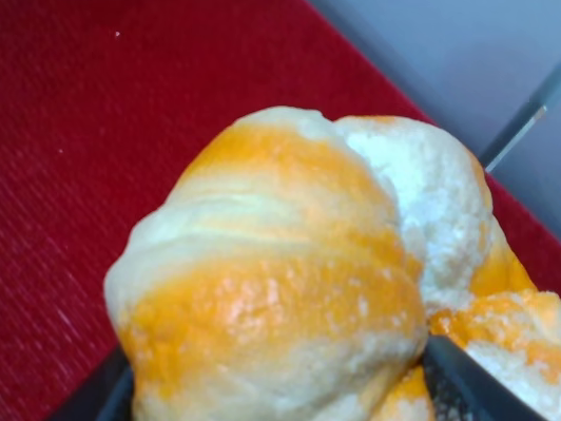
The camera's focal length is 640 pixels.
Input: Quick sanity check: the golden-orange bun @ (x=270, y=316) more than 10 cm out from the camera? Answer yes or no.
Output: No.
Input: Give me the depth of the point at (x=185, y=203). I need it in cm. Digits only.
Output: 10.0
Input: What's the distance from my viewpoint to the point at (x=17, y=131), in cm? Digits only.
Output: 15.7
Input: the depth at the point at (x=171, y=320), in cm? Digits only.
Output: 8.4
Input: Tell me the distance between the camera and the point at (x=526, y=231). I need it in cm. Digits only.
Output: 17.8
Input: Distance of the point at (x=509, y=77) from the lens, in cm? Digits only.
Output: 17.9
Input: How far apart, point to point, are the golden-orange bun @ (x=270, y=316) and the point at (x=509, y=77), in cm? Digits only.
Output: 12.6
